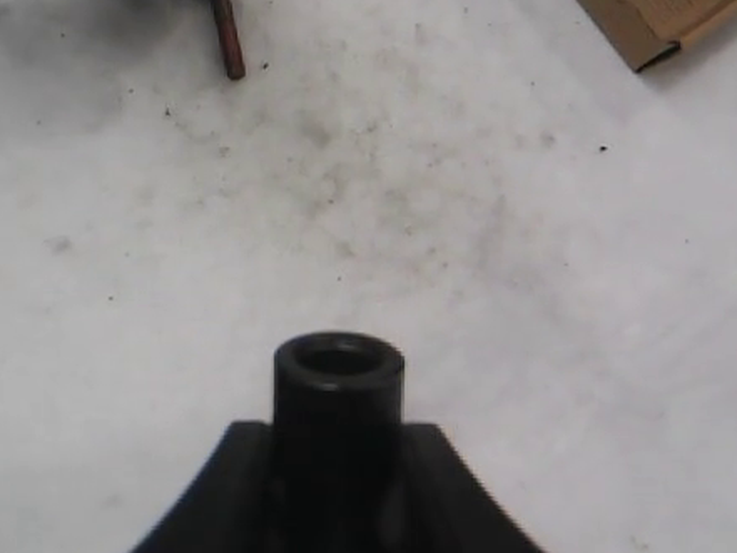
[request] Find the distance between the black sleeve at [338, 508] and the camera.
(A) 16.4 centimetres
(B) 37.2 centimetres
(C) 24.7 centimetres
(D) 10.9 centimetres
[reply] D
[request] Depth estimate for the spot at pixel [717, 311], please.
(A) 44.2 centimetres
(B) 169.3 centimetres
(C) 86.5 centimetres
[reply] A
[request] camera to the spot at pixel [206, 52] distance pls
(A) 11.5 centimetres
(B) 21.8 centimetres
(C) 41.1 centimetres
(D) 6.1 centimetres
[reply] C
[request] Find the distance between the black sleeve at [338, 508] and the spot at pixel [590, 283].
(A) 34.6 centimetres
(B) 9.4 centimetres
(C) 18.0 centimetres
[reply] A
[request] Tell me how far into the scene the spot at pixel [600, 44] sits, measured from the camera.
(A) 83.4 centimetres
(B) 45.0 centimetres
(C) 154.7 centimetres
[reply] B
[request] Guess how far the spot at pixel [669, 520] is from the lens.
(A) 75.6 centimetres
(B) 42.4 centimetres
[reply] B
